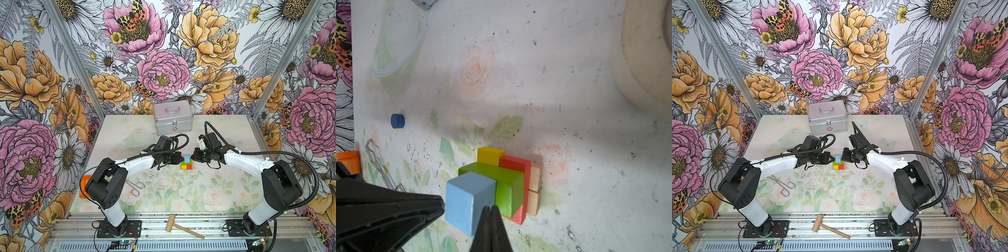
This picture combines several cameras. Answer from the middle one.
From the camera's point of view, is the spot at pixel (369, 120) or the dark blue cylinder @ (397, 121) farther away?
spot at pixel (369, 120)
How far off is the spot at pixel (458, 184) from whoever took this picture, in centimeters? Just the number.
10.3
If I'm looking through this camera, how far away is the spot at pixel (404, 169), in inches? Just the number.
11.7
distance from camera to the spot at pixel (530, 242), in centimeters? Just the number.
16.7
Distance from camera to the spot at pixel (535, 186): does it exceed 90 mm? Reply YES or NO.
YES
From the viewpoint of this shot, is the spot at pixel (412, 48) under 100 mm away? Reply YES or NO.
NO
